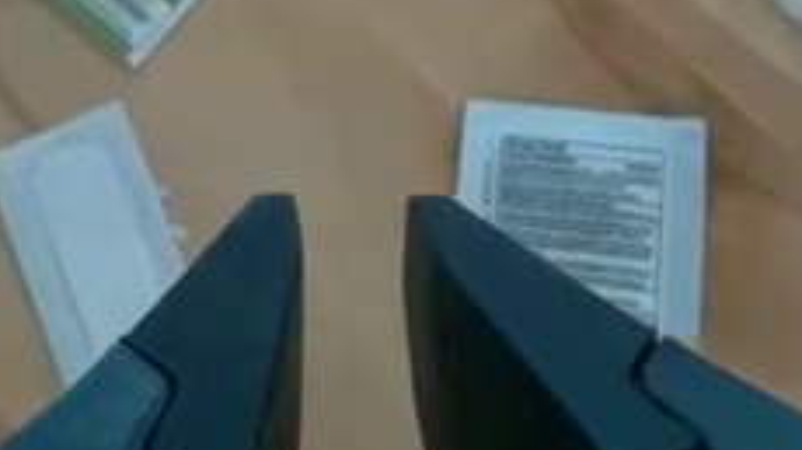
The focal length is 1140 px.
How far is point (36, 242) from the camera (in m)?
0.257
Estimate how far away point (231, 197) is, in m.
0.254
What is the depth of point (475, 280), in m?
0.086
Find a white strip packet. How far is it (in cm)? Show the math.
Position in the image: (74, 186)
Endpoints: (24, 270), (166, 213)
Apparent size = sqrt((166 - 24)**2 + (270 - 213)**2) = 153 px
True size ~ 3.5 cm
Distance = focal length * true size / apparent size = 1140 * 3.5 / 153 = 26.1 cm
